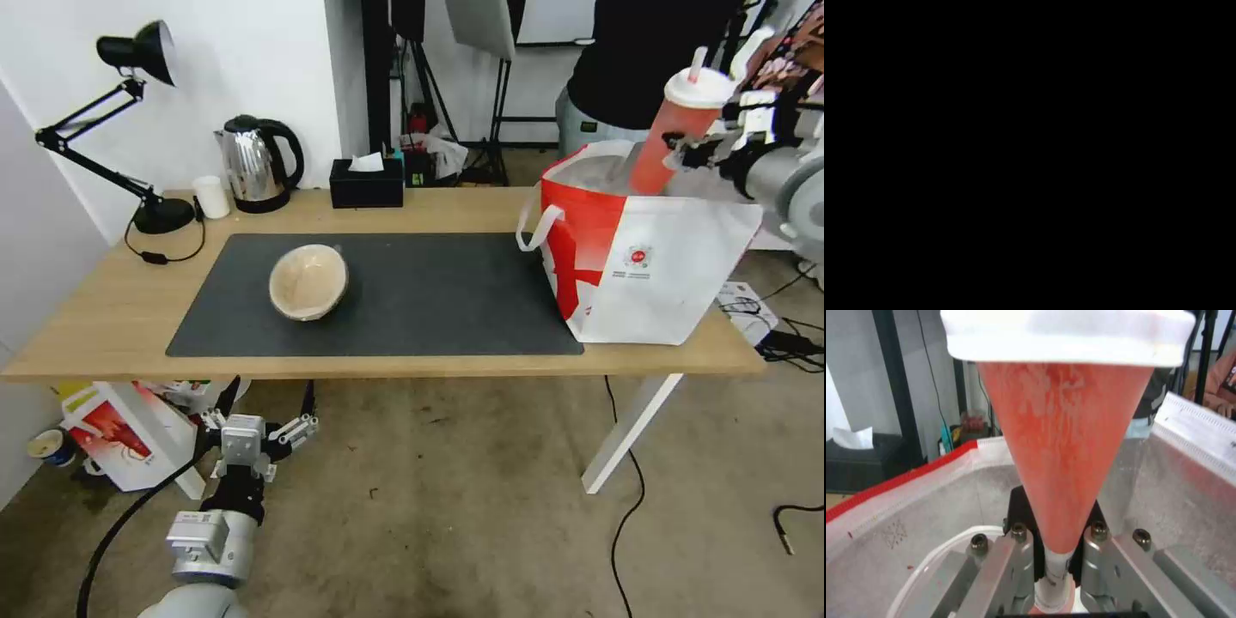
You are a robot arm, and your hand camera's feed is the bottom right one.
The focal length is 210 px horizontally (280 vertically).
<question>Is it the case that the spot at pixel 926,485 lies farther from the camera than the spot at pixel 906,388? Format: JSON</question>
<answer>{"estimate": false}</answer>
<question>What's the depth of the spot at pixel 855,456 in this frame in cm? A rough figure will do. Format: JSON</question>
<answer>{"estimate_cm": 57}</answer>
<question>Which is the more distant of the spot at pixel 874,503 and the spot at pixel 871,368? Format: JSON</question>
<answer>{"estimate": "spot at pixel 871,368"}</answer>
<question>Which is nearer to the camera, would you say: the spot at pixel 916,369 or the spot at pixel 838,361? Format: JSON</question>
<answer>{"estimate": "spot at pixel 838,361"}</answer>
